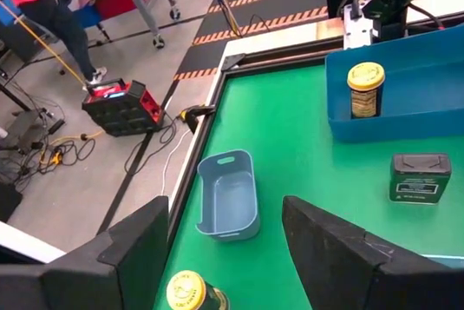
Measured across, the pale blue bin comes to 9.9 centimetres.
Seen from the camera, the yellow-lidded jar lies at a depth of 33.9 centimetres.
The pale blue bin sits 52.9 centimetres from the camera.
